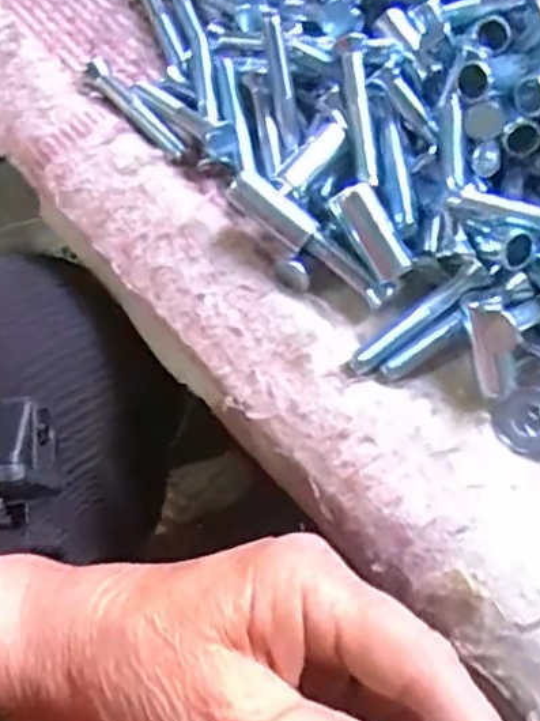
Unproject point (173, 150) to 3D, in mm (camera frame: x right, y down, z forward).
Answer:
(-37, -80, 284)

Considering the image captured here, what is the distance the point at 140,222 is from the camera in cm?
28.1

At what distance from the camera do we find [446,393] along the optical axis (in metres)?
0.258

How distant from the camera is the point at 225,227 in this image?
0.916 ft

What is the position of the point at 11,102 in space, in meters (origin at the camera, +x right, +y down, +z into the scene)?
(-0.104, -0.104, 0.301)

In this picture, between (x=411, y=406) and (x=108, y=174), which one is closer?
(x=411, y=406)

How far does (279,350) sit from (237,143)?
8.1cm

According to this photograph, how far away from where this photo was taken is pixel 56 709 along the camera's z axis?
21.0 cm

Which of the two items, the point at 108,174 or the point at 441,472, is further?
the point at 108,174

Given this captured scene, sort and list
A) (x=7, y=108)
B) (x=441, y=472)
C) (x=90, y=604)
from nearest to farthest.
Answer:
(x=90, y=604)
(x=441, y=472)
(x=7, y=108)

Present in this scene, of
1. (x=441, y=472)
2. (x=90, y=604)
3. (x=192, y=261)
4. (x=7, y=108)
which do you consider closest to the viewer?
(x=90, y=604)

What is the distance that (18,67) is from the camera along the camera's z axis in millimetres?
303

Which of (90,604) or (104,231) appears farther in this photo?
(104,231)

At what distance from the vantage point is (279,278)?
27.2 centimetres

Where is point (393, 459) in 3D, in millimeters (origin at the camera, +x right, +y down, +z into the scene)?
(40, 32, 249)

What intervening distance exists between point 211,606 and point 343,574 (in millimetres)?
35

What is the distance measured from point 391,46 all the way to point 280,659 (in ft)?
0.682

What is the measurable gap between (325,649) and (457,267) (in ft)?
0.431

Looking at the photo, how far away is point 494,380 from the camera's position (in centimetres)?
25.3

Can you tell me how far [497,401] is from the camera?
25.5 cm

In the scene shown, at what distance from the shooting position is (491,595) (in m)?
0.230

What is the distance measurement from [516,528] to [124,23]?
257 millimetres

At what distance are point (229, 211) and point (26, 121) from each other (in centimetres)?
9.0
